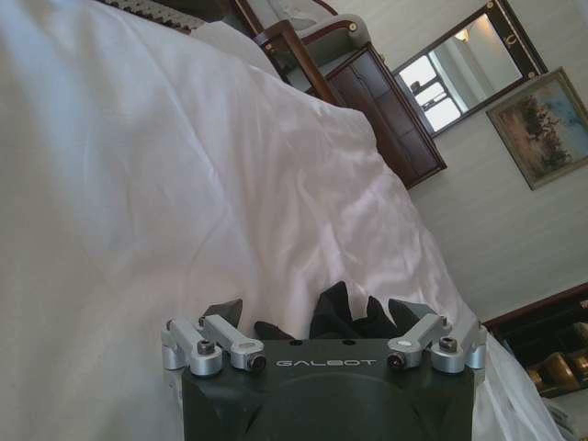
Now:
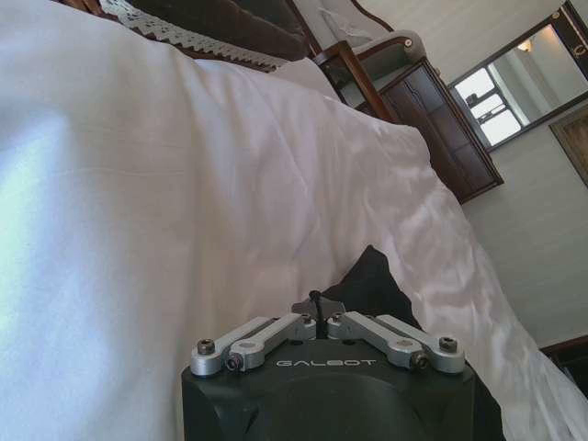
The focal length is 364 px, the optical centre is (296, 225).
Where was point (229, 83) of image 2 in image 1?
[91, 25]
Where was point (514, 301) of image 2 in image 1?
[458, 281]
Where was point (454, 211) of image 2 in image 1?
[401, 196]
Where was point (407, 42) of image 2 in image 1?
[351, 26]
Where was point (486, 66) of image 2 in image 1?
[427, 54]
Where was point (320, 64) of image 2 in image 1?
[261, 44]
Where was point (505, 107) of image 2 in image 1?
[446, 94]
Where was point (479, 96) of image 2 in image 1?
[422, 84]
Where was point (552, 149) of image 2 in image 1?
[489, 134]
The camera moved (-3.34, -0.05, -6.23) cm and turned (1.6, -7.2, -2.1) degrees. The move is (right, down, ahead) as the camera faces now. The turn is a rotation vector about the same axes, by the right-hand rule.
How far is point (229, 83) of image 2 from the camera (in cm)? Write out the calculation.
Same point in image 1: (91, 25)
Lens distortion: small
With the camera's turn undone = (91, 25) rotated by (-1.6, 7.2, 2.1) degrees = (157, 43)
Disparity in x = 157 - 229 = -72 px
Pixels from centre = 157 - 296 = -139 px
Depth = (focal length * move right - pixels from centre * move ahead) / disparity = (364 * (-3.34) - (-139) * (-6.23)) / (-72) = (-1215.76 - 865.97) / (-72) = -2081.73 / (-72) = 28.9 cm
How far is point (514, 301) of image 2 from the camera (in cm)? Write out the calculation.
Same point in image 1: (458, 281)
Lens distortion: small
With the camera's turn undone = (458, 281) rotated by (-1.6, 7.2, 2.1) degrees = (515, 303)
Disparity in y = 303 - 301 = 2 px, too small to triangulate
Depth ≈ 326.7 cm
